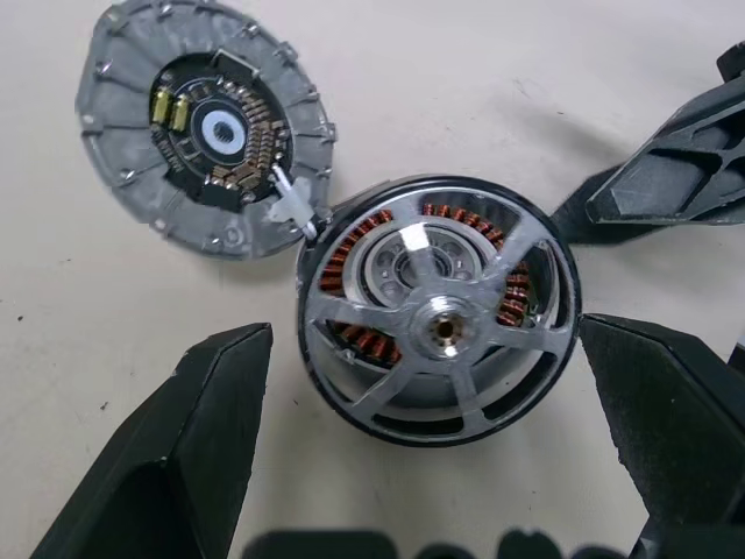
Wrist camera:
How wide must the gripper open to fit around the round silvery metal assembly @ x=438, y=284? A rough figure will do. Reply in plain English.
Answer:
Something like 7 centimeters.
